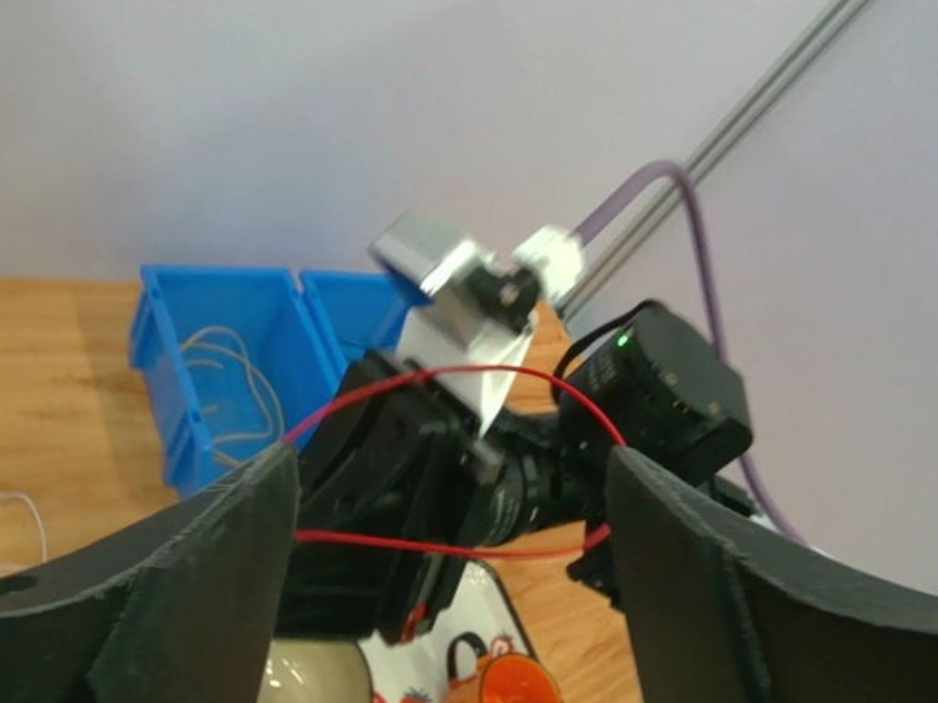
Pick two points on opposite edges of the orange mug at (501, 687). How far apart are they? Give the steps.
True size ≈ 9.5 cm
Opposite edges: (451, 687), (556, 687)
Size in pixels = 556 - 451 = 105 px
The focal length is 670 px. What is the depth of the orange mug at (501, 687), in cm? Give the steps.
Distance = focal length · true size / size in pixels = 670 · 9.5 / 105 = 60.6 cm
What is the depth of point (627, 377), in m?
0.26
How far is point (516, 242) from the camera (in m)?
0.99
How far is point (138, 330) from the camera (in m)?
0.64
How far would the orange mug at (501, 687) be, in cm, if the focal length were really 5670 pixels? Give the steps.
Distance = focal length · true size / size in pixels = 5670 · 9.5 / 105 = 513.0 cm
